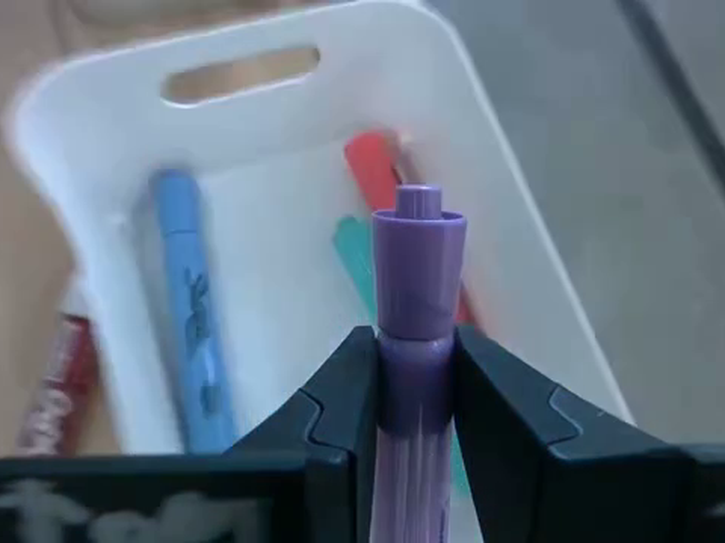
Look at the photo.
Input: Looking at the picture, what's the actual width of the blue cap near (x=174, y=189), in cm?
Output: 1.6
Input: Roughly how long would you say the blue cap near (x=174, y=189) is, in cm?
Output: 2.4
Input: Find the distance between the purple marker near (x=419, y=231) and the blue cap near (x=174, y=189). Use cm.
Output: 13.8
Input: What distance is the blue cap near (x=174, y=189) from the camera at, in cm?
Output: 19.2
